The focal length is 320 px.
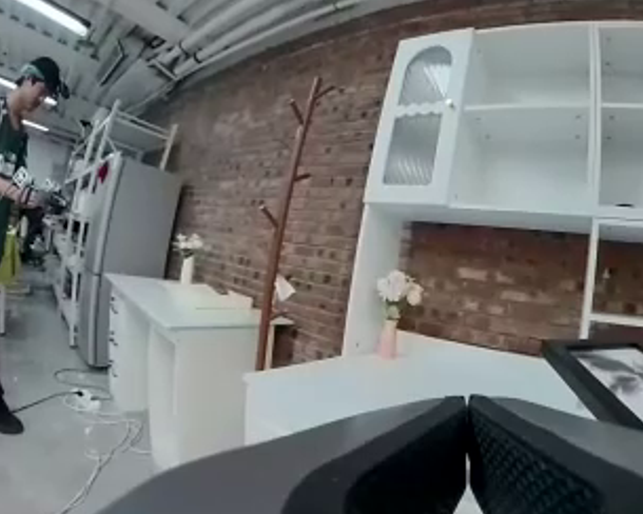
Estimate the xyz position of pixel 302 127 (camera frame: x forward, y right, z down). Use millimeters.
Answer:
(1203, -91, -481)

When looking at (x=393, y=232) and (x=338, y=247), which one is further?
(x=338, y=247)

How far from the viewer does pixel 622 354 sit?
0.614 ft

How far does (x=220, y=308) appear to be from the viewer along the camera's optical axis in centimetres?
168.6

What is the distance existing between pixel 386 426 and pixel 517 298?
42.55 inches

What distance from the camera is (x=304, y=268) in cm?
169.0

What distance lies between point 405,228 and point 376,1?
1476 mm

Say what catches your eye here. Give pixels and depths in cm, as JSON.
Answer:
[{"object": "table", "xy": [351, 380], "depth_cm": 87.1}]

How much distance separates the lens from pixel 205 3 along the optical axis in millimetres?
2481

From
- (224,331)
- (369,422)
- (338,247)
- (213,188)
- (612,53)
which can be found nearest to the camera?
(369,422)

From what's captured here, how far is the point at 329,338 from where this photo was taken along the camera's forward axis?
1525mm

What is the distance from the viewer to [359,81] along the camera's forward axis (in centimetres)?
162.7

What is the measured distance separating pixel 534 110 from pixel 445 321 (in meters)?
0.82

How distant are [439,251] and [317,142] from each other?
977 millimetres

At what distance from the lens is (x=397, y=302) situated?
3.342 feet

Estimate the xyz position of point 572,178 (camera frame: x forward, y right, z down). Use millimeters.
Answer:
(785, 786, -262)

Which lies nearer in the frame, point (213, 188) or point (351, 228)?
point (351, 228)

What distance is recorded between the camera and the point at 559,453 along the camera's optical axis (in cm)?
5.5
